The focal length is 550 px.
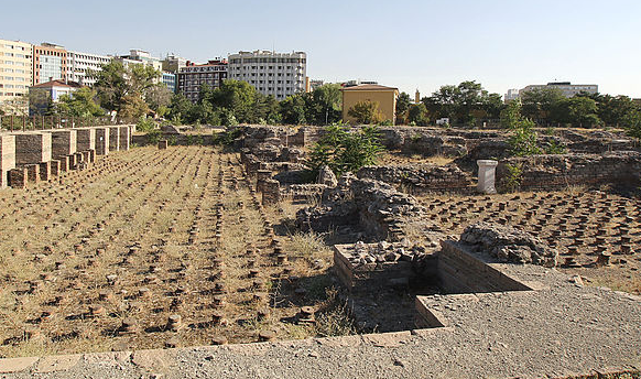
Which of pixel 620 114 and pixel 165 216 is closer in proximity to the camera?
pixel 165 216

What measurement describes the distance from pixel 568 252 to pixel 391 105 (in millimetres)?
50900

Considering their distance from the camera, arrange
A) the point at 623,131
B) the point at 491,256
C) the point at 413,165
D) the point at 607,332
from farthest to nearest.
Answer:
1. the point at 623,131
2. the point at 413,165
3. the point at 491,256
4. the point at 607,332

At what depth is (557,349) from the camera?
3.92 metres

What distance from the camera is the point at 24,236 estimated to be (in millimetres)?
8748

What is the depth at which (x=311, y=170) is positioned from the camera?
16.4m

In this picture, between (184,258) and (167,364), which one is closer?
(167,364)

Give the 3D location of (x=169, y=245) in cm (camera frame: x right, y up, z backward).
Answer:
(-240, -88, -851)

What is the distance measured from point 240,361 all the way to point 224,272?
11.2ft

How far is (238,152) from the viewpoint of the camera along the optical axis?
31145mm

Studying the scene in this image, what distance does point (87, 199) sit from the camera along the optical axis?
12.8 meters

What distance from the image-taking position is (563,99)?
60.4m

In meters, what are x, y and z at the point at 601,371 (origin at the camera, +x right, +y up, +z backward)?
(1.83, -1.19, -3.61)

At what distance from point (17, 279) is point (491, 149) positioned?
50.9 ft

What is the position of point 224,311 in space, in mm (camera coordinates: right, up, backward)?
(-994, -1253, -5533)

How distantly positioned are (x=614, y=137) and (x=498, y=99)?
103ft

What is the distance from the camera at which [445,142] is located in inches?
1023

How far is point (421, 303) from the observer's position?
4759 mm

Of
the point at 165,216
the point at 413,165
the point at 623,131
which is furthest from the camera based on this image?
the point at 623,131

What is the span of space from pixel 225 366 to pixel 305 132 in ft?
101

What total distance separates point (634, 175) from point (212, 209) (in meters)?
12.2

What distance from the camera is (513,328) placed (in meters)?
4.26

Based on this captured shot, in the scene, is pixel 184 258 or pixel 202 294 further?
pixel 184 258
